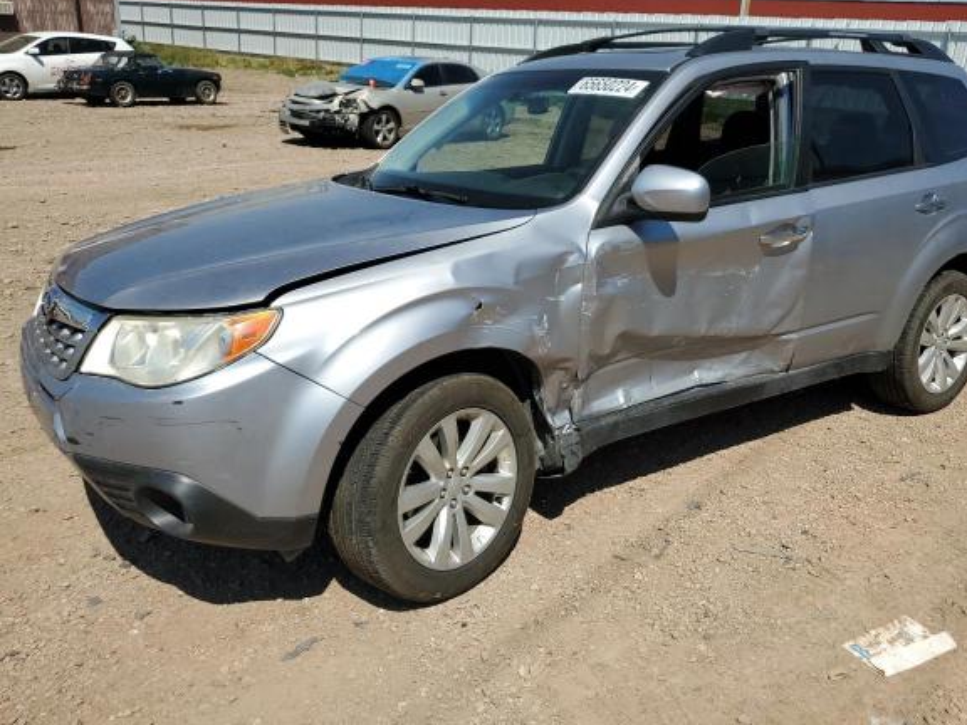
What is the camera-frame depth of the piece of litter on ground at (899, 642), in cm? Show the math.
Edge pixels: (843, 644), (956, 647)
Physical size across the line of sight ≈ 36.9 cm
Size in the image = √((956 - 843)² + (647 - 644)²) = 113 px
Focal length ≈ 920 px
Depth = focal length · physical size / size in the image = 920 · 36.9 / 113 = 300.4 cm
